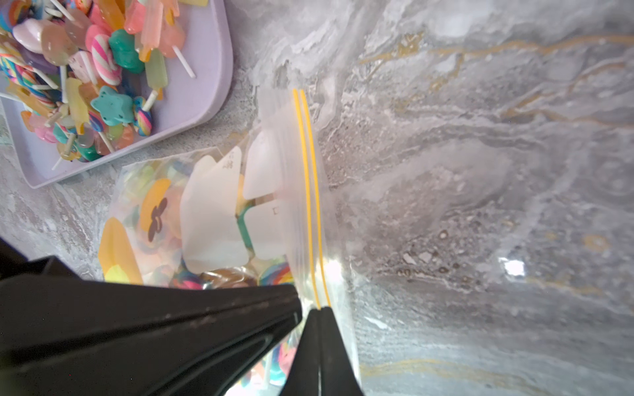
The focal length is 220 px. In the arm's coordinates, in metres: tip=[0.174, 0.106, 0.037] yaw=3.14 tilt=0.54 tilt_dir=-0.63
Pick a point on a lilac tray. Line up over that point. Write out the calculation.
Lilac tray: pixel (194, 96)
Going straight down, the gripper lands at: (339, 290)
Offset right in the picture ≈ -0.101 m
Offset up in the picture ≈ 0.100 m
Picture right, in the arm's axes = (cos(yaw), sin(yaw)) = (cos(3.14), sin(3.14)) = (-1.000, 0.002)
Picture up, in the arm's axes = (-sin(yaw), cos(yaw)) = (-0.002, -1.000)
Move = offset right × picture right + offset up × picture up = -0.101 × (-1.000, 0.002) + 0.100 × (-0.002, -1.000) = (0.101, -0.100) m
Goal = tip + move = (0.174, 0.106) + (0.101, -0.100) = (0.275, 0.006) m
Distance to move = √(0.101² + (-0.100)²) = 0.142 m
Lined up before moving (within 0.02 m)? 0.142 ≥ 0.02, so no
